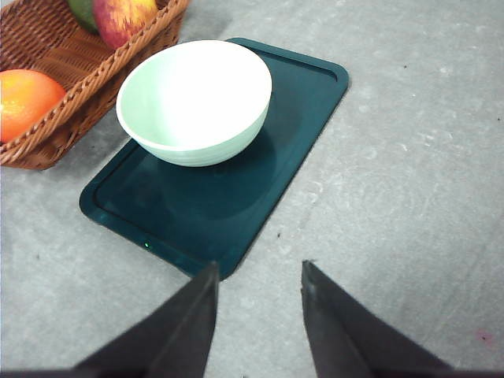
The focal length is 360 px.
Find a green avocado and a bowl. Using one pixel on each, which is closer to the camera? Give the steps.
Green avocado: pixel (81, 13), depth ~ 42.0 cm
Bowl: pixel (193, 104), depth ~ 35.9 cm
Depths: 35.9 < 42.0
Closer: bowl
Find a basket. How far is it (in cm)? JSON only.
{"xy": [44, 39], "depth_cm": 43.2}
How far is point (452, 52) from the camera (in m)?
0.391
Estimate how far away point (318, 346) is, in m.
0.100
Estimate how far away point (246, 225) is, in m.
0.295
